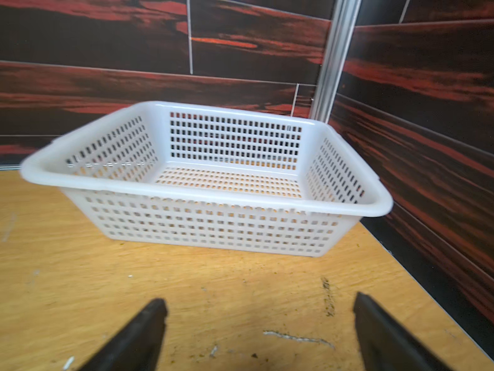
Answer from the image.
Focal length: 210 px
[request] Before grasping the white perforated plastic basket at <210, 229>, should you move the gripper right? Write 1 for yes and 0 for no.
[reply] 0
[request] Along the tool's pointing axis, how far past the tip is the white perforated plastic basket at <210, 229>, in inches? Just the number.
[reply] 4.9
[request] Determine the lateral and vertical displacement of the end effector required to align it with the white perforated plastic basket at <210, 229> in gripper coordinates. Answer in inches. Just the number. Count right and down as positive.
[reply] (-1.9, 2.1)
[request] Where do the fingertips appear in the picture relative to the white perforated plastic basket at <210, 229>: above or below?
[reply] below
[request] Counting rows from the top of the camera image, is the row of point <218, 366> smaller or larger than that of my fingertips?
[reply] larger
